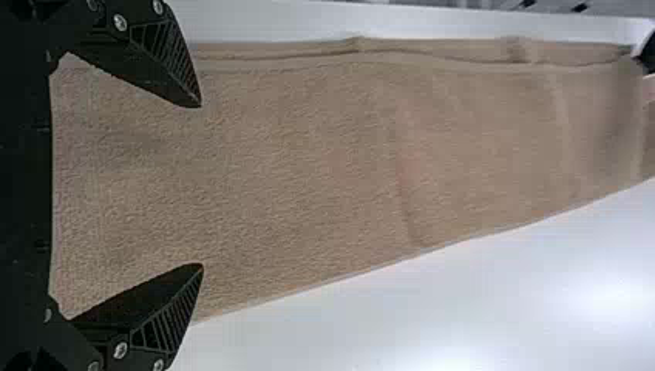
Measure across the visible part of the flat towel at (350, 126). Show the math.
True size ≈ 17.8 cm
Endpoints: (348, 39), (355, 272)
Size in pixels = √((355 − 348)² + (272 − 39)²) = 233 px
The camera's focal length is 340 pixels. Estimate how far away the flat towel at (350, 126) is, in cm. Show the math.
Depth = focal length × true size / size in pixels = 340 × 17.8 / 233 = 26.0 cm
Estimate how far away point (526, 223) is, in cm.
31.1
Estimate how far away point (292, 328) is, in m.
0.220
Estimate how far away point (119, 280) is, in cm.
17.9
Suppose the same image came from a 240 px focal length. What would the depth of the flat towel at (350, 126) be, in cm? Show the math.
Depth = focal length × true size / size in pixels = 240 × 17.8 / 233 = 18.3 cm
